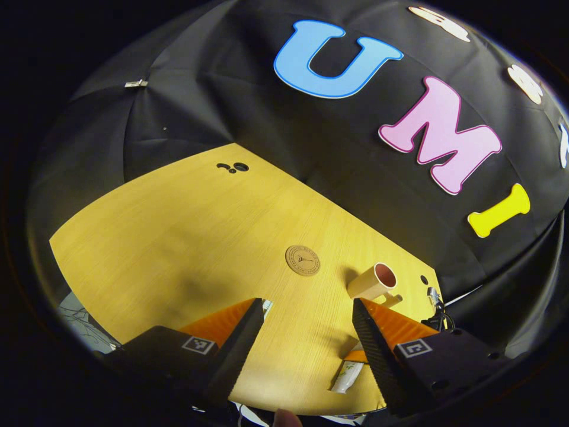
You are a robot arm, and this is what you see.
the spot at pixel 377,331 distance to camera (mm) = 80
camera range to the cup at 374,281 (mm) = 355
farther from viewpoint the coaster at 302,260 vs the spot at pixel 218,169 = spot at pixel 218,169
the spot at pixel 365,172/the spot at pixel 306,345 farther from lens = spot at pixel 365,172
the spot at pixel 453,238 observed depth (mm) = 533
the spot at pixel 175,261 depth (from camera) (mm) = 310
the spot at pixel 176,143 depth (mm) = 688
